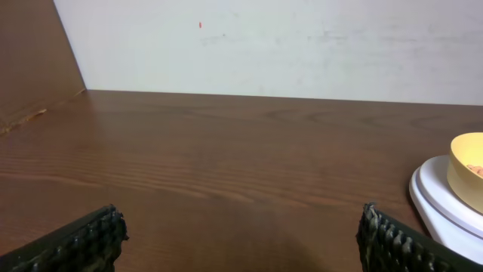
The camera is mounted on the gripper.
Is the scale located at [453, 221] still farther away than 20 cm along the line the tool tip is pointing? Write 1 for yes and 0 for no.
0
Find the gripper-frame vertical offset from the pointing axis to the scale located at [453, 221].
down: 12.2 cm
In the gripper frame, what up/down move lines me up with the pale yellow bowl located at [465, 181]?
down: 8.4 cm
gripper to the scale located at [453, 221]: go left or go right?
right
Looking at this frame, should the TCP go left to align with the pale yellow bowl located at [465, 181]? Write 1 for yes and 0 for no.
0
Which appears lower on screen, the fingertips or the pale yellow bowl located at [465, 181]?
the fingertips
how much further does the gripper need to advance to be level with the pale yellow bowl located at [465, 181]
13.9 cm
